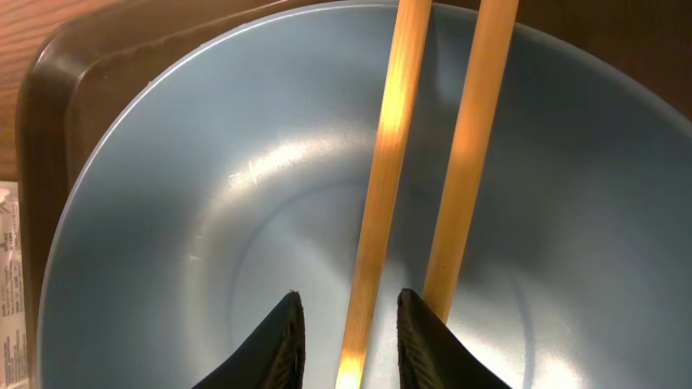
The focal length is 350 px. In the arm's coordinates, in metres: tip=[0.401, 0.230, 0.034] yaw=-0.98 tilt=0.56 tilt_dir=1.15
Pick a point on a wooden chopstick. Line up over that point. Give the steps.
Wooden chopstick: pixel (493, 27)
Spot straight below the gripper: (350, 313)
Gap right in the image ≈ 0.037 m
Gap up in the image ≈ 0.069 m
Image right, in the arm's axes = (cos(yaw), sin(yaw)) = (cos(-0.98), sin(-0.98)) = (0.557, -0.830)
Image up, in the arm's axes = (-sin(yaw), cos(yaw)) = (0.830, 0.557)
Move = gap right × image right + gap up × image up = 0.037 × (0.557, -0.830) + 0.069 × (0.830, 0.557) = (0.078, 0.008) m
New position = tip + move = (0.401, 0.230) + (0.078, 0.008) = (0.479, 0.238) m
Distance to move = √(0.078² + 0.008²) = 0.078 m
Lined up to begin with (within 0.02 m)? 0.078 ≥ 0.02, so no
